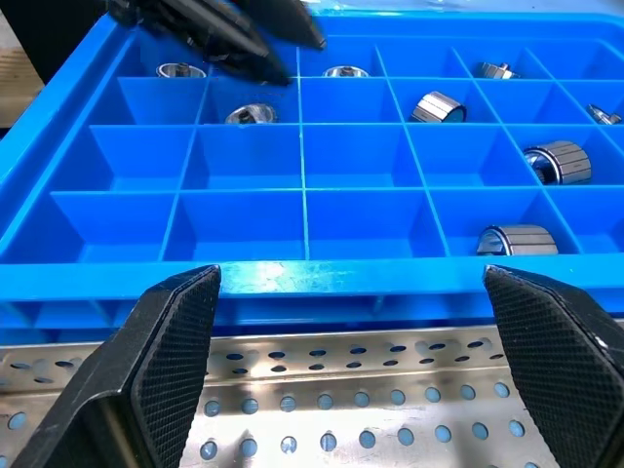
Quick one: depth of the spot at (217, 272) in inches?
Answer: About 3.8 in
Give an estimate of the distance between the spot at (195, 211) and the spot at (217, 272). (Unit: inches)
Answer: About 3.1 in
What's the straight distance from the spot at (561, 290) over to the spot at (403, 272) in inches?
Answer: About 1.8 in
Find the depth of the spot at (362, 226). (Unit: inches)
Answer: About 7.0 in
